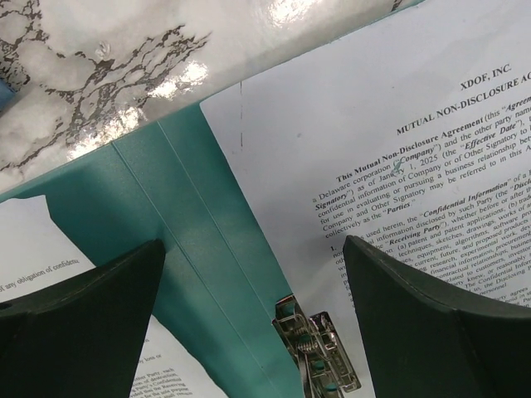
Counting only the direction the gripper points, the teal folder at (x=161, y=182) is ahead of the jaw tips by 1.5cm.
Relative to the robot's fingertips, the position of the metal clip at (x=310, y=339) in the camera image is lower.
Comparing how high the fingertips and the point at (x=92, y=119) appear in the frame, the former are lower.
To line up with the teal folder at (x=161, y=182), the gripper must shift left.
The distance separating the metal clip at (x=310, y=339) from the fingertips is 7.2cm.
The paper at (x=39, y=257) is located 10.0cm from the end effector's fingertips.
